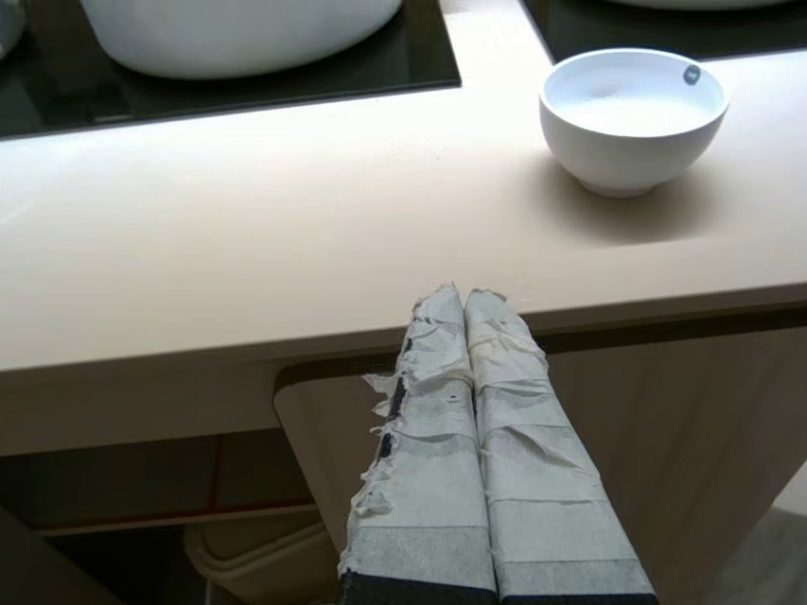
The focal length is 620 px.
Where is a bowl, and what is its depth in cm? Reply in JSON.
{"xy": [635, 102], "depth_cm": 42.5}
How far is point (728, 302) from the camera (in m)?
0.351
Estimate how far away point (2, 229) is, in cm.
44.2
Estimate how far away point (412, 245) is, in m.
0.393
